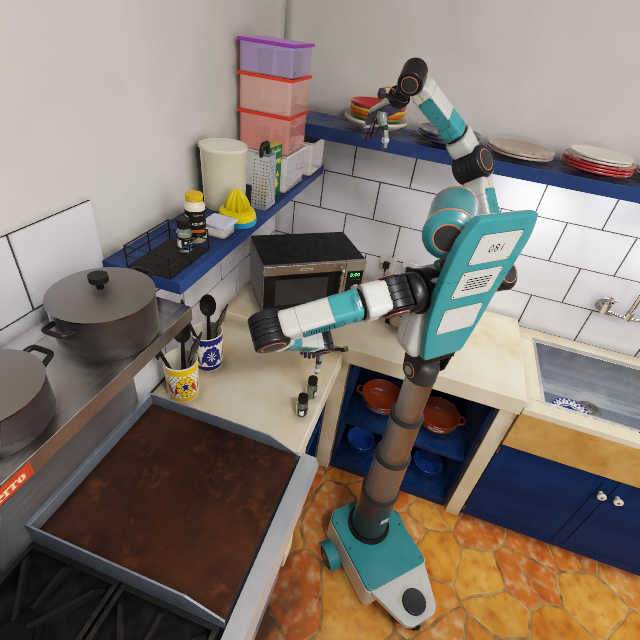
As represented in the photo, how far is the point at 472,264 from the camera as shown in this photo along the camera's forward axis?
3.418 feet

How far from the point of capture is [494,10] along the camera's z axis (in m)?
1.585

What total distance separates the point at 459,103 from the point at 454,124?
2.395ft

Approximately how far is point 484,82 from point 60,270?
1.713 metres

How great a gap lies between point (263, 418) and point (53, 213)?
3.099ft

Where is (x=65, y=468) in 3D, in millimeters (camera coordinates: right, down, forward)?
(-715, 417, 1173)

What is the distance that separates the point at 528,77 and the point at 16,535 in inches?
90.04

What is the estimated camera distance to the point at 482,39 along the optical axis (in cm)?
164.3

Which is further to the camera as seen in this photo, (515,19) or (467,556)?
(467,556)

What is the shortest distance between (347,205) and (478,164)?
1021 mm

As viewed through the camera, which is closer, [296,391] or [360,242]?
[296,391]

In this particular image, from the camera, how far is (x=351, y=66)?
183.4 cm

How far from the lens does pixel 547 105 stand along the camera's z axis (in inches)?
66.60

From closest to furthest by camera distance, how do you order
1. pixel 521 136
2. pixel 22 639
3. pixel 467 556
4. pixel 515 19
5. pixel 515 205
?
pixel 22 639 → pixel 515 19 → pixel 521 136 → pixel 515 205 → pixel 467 556

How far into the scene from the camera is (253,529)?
3.879 ft

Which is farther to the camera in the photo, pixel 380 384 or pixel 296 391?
pixel 380 384

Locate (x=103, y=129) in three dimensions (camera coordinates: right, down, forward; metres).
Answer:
(-0.545, -0.479, 1.050)

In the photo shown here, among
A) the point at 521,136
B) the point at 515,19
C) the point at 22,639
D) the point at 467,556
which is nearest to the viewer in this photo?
the point at 22,639

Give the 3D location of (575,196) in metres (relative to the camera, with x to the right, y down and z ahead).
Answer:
(1.119, -0.541, 1.829)

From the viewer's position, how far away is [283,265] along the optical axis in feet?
5.976

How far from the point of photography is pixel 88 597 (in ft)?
3.299

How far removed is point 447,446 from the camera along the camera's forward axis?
2.148m

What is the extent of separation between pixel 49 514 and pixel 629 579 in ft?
8.677
